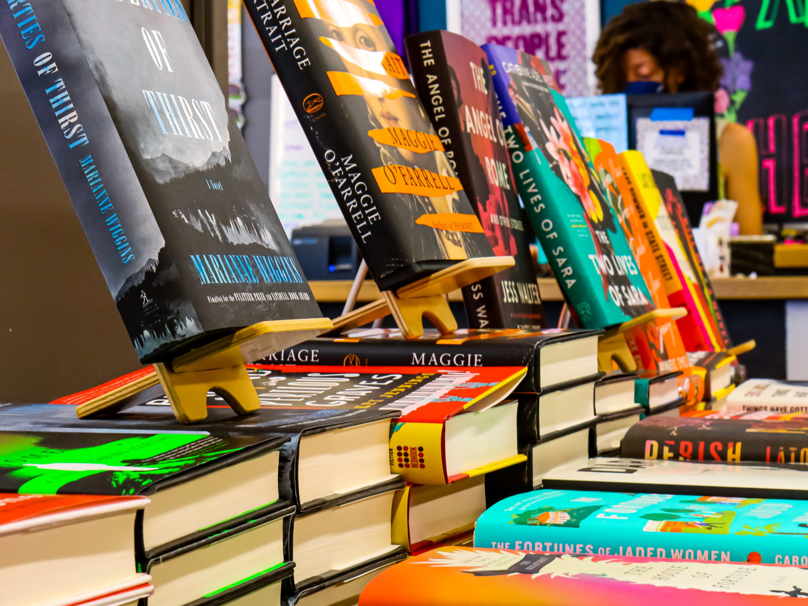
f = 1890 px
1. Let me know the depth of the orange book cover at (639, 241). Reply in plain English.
The orange book cover at (639, 241) lies at roughly 157.1 cm from the camera.
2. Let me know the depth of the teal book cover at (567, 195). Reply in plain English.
The teal book cover at (567, 195) lies at roughly 134.5 cm from the camera.
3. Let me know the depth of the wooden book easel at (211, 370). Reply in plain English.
The wooden book easel at (211, 370) lies at roughly 91.7 cm from the camera.
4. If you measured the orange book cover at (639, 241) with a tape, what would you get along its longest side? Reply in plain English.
The actual length of the orange book cover at (639, 241) is close to 20.9 cm.
